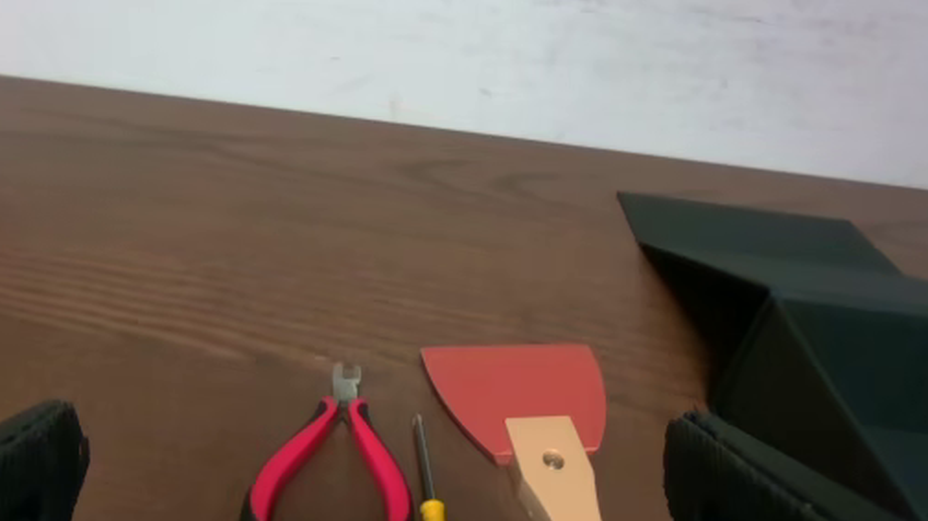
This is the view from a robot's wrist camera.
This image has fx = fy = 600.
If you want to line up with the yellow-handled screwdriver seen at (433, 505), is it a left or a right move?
right
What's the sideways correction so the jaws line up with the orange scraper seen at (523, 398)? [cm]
right: 7.4 cm
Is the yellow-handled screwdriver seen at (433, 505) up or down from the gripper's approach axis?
down
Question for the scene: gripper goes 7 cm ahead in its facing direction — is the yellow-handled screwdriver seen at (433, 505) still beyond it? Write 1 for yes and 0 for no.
1
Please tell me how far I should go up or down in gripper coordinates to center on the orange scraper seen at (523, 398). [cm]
down: 14.0 cm
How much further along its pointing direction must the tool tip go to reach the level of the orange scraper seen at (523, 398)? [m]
0.165 m
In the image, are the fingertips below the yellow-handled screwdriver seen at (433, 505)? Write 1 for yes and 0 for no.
0
